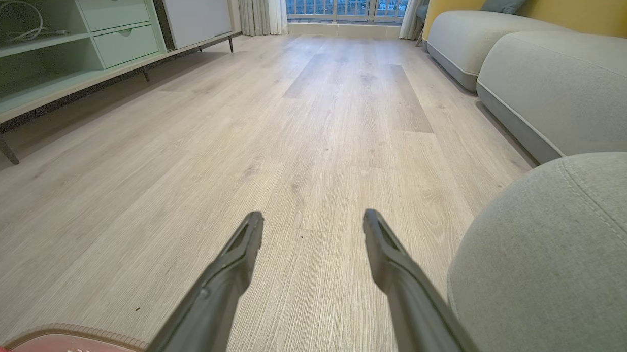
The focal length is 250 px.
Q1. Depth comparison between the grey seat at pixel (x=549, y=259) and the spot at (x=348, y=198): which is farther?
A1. The spot at (x=348, y=198)

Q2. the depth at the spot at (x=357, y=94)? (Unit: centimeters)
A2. Around 149.9 cm

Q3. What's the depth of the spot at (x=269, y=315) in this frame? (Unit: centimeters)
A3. Around 46.8 cm

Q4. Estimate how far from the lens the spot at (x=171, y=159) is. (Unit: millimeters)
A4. Around 910 mm

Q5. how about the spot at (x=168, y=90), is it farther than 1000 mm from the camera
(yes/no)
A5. Yes

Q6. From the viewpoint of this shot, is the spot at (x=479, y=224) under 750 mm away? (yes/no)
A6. Yes

